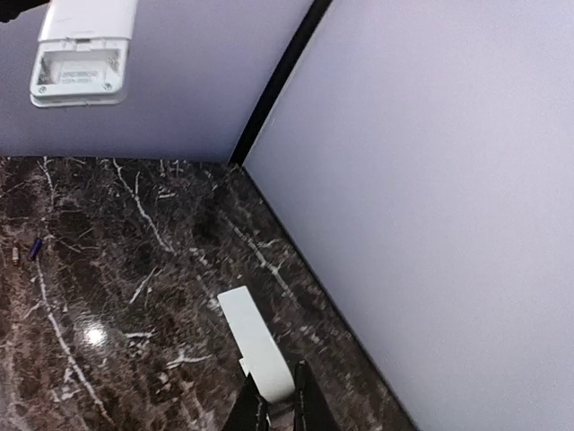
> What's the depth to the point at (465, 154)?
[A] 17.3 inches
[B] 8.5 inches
A
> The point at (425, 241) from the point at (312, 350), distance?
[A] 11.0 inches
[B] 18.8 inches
A
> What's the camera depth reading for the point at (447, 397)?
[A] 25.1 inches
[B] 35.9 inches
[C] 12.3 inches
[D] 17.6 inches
D
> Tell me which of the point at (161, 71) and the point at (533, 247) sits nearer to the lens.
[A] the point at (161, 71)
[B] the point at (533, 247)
B
